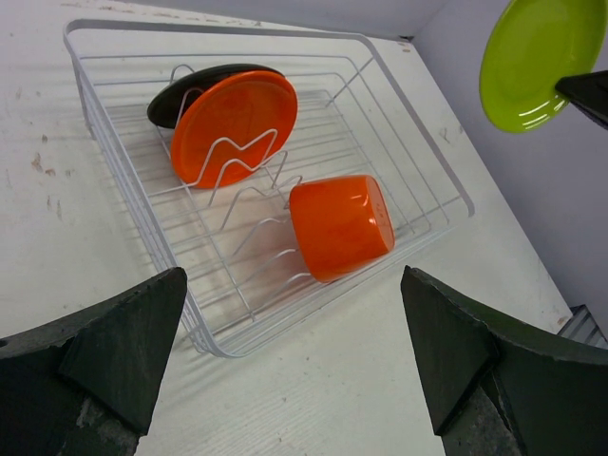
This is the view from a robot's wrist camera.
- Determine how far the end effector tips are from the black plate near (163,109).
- Around 28.3 centimetres, I'd say.
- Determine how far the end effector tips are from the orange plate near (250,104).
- Around 27.1 centimetres, I'd say.
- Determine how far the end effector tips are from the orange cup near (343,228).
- Around 20.8 centimetres, I'd say.
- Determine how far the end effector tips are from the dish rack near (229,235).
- Around 28.6 centimetres, I'd say.
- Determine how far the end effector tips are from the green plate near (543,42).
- Around 39.8 centimetres, I'd say.
